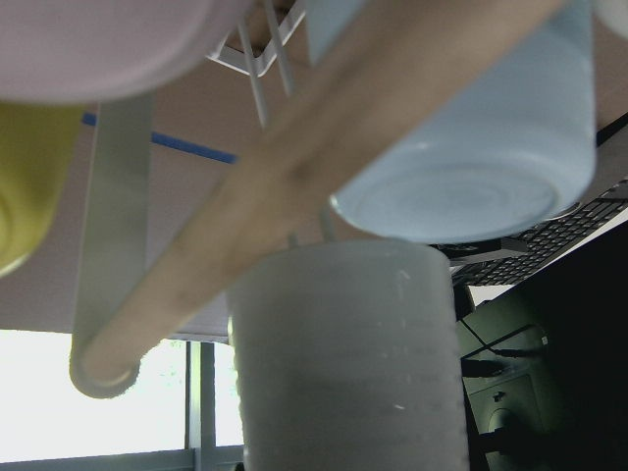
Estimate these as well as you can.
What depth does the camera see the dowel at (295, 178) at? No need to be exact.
Maybe 6 centimetres.
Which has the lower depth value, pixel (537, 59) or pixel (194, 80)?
It looks like pixel (537, 59) is nearer.
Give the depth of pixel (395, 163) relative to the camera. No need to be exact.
Around 9 centimetres.
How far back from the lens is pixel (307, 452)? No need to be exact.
Its depth is about 10 centimetres.
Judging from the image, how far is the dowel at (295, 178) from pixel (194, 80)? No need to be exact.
About 22 centimetres.
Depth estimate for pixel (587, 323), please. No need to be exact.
44 centimetres.
